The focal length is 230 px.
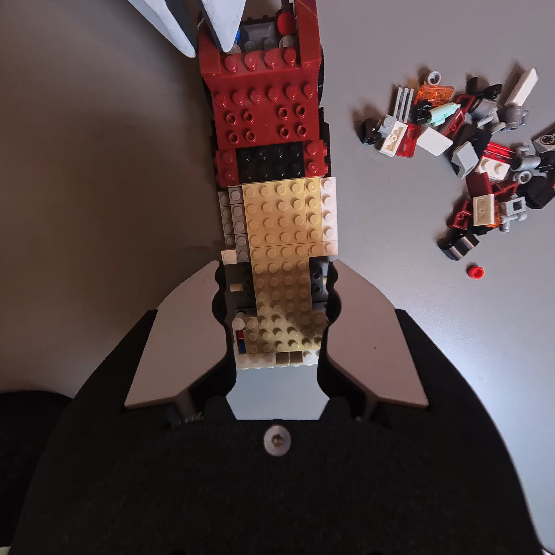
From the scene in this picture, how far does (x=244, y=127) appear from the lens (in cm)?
10.9

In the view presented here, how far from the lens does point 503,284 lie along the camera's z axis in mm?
148

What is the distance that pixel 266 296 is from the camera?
0.13 m

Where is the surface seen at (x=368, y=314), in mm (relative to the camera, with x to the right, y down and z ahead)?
(35, 14, 88)

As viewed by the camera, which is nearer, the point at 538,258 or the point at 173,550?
the point at 173,550

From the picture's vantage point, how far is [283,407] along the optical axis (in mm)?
173

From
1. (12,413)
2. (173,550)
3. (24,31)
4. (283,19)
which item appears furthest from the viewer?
(12,413)

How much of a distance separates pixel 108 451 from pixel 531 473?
0.29 meters

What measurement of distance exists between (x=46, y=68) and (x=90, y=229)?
87 millimetres

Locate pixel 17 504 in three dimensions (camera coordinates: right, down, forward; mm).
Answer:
(-195, 170, 175)

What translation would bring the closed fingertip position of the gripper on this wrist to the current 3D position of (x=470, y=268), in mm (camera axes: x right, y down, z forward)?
(120, 3, 1)

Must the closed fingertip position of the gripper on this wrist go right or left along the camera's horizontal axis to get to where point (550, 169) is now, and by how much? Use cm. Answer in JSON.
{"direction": "right", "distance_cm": 15.3}

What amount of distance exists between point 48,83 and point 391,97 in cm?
18.9

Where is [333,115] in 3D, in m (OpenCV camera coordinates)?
(0.031, -0.090, 0.130)

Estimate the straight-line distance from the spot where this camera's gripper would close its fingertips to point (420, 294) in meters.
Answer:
0.10

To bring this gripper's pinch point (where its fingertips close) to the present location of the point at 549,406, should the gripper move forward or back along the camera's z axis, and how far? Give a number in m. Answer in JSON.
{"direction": "forward", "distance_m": 0.023}

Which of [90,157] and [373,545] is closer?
[373,545]

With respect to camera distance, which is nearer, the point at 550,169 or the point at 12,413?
the point at 550,169

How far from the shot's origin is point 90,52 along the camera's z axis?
126 mm

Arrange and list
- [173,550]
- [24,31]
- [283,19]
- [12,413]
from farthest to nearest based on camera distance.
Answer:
1. [12,413]
2. [24,31]
3. [283,19]
4. [173,550]

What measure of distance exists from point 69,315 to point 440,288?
249 mm

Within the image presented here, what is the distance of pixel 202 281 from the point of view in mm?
107

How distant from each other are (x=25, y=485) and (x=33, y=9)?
301 mm

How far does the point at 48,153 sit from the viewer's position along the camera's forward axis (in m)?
0.14

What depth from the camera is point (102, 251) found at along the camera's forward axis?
0.492 ft

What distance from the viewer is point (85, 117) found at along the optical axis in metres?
0.13

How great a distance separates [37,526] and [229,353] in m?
0.05
